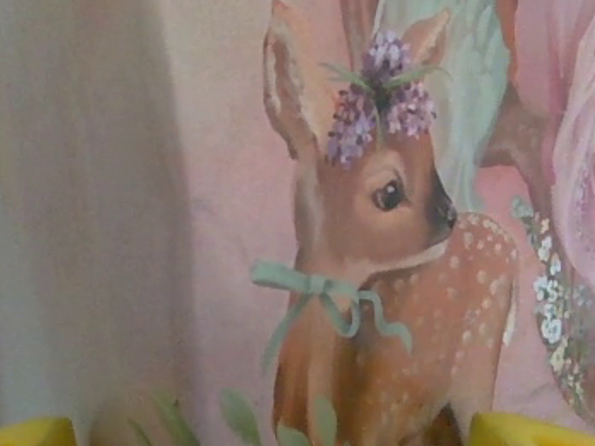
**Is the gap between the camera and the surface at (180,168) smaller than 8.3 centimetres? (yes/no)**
Yes.

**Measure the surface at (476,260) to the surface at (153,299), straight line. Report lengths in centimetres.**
4.4 centimetres.

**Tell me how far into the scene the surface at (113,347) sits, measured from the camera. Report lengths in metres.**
0.077 metres.

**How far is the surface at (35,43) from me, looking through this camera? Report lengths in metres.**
0.076 metres.

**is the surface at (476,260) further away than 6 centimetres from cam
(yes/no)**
Yes.

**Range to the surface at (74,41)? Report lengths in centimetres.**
6.9 centimetres.

